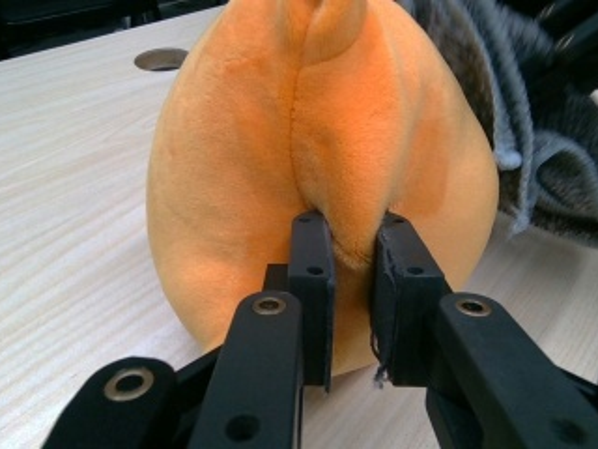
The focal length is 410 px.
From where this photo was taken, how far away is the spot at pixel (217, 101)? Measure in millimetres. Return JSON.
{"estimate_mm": 94}
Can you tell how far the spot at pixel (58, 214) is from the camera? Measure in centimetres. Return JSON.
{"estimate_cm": 22.1}
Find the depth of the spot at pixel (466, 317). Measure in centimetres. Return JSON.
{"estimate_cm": 6.6}
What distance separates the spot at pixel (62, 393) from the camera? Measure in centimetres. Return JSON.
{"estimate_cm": 15.4}
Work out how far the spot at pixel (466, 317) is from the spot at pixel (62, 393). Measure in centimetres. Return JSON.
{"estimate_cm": 15.3}
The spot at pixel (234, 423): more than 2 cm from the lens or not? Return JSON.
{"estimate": true}
